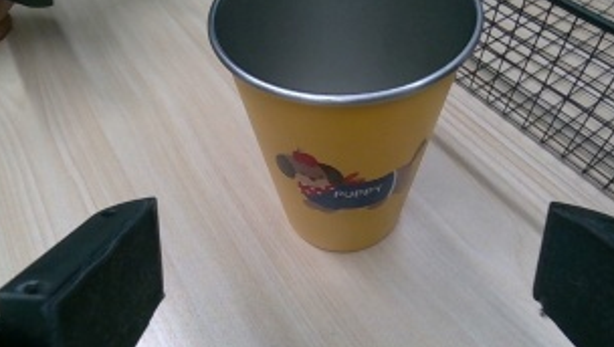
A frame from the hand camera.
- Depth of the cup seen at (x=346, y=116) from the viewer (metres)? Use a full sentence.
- The cup seen at (x=346, y=116) has a depth from the camera of 0.121 m.
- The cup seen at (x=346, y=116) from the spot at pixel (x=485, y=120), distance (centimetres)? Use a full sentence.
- The real-world distance between the cup seen at (x=346, y=116) and the spot at pixel (x=485, y=120) is approximately 16.6 cm.
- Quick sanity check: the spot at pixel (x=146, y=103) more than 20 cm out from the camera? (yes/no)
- Yes
